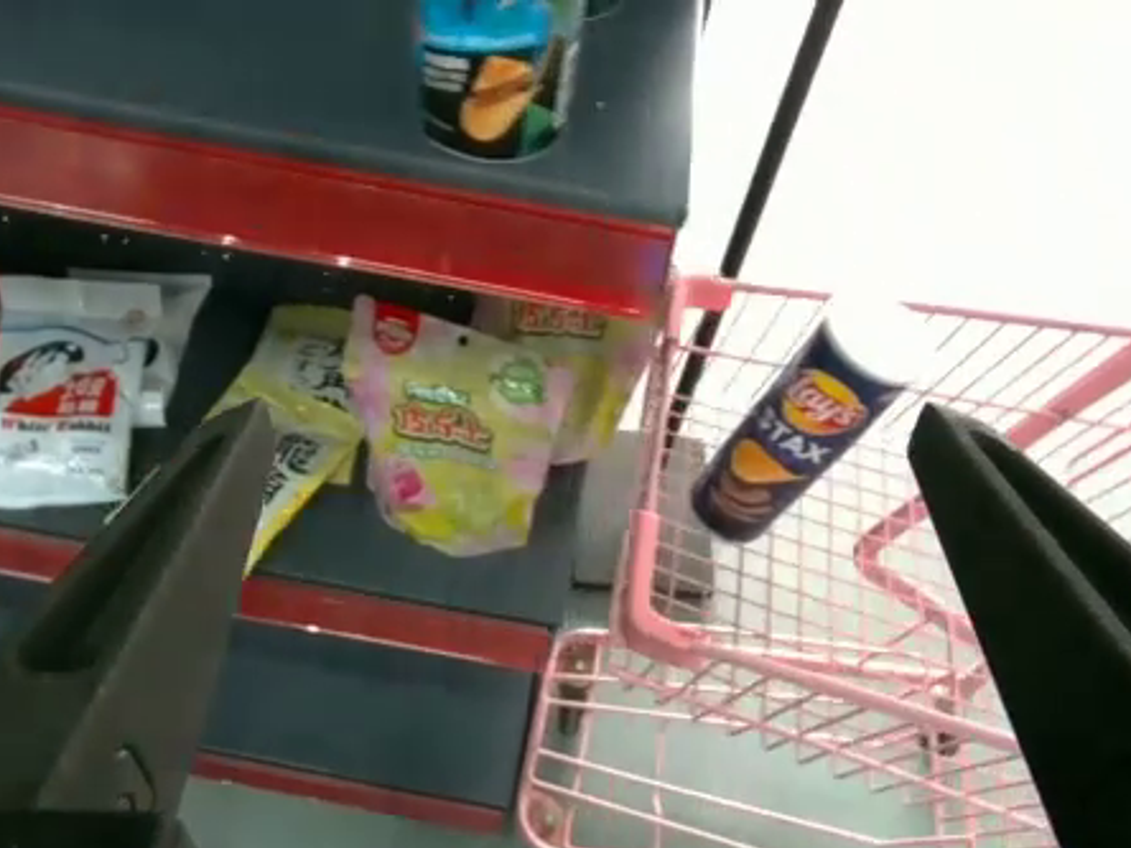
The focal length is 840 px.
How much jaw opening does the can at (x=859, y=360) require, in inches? approx. 2.4 in
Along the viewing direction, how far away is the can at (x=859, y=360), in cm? approx. 48.1 cm
